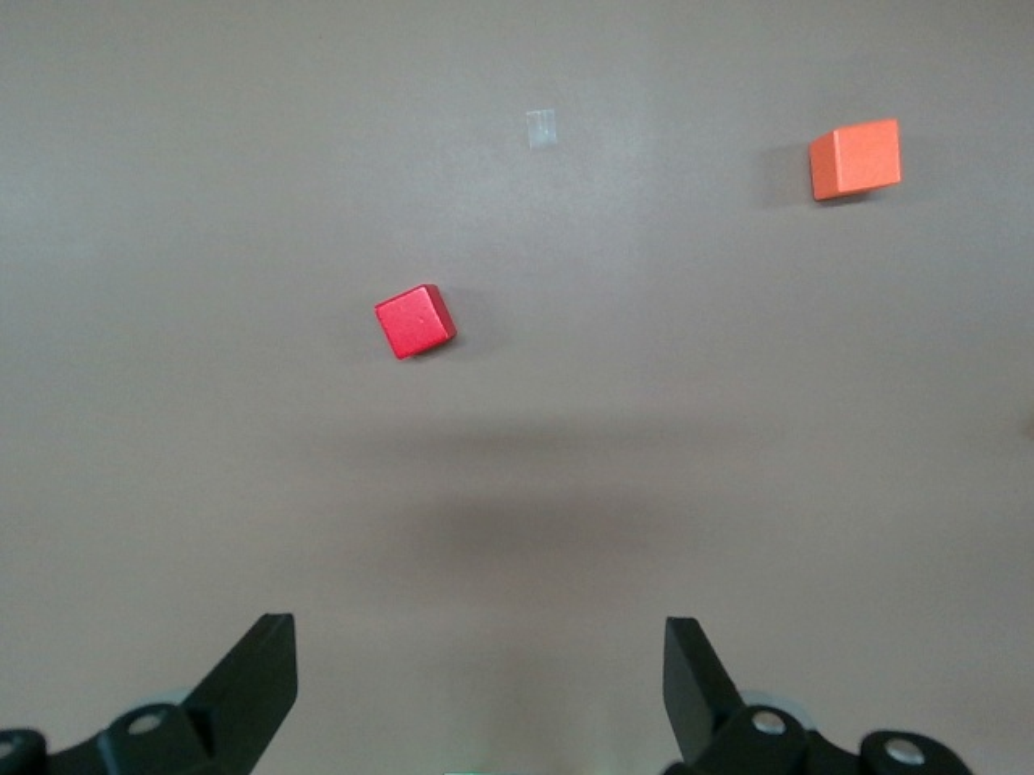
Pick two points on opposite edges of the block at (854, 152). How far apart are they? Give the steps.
Physical size ≈ 5.0 cm
Edges: (850, 127), (861, 190)
Size in pixels = √((861 - 850)² + (190 - 127)²) = 64 px
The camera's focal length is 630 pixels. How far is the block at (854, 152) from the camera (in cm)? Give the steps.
Distance from the camera = focal length · physical size / size in pixels = 630 · 5.0 / 64 = 49.2 cm
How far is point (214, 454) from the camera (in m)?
0.596
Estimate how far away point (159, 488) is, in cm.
60.3
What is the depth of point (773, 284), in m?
0.551
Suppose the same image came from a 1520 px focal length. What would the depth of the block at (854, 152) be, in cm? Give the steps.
Distance from the camera = focal length · physical size / size in pixels = 1520 · 5.0 / 64 = 118.8 cm
